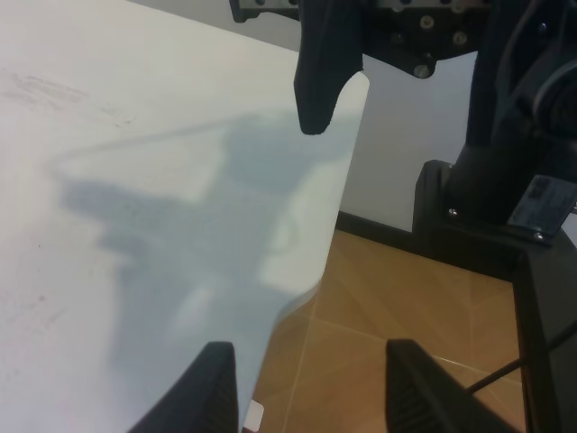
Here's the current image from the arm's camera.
If you stretched a string from the spot at pixel 118,189 straight to the spot at pixel 197,187, how long would it be? Use mm. -> about 49 mm
Tell me how far into the scene the spot at pixel 157,131 sits, measured from the camera. Use mm. -> about 387 mm
Judging from the image, how far is the spot at pixel 157,131 from the spot at pixel 191,135? Use mm. -> about 24 mm
Is the spot at pixel 166,140 more distant from the camera than 570 mm? Answer yes or no. -> no
What's the depth to the spot at pixel 191,135? Use mm. -> about 388 mm
How far into the scene is the spot at pixel 197,187, counting from the camera? Use mm. -> about 356 mm
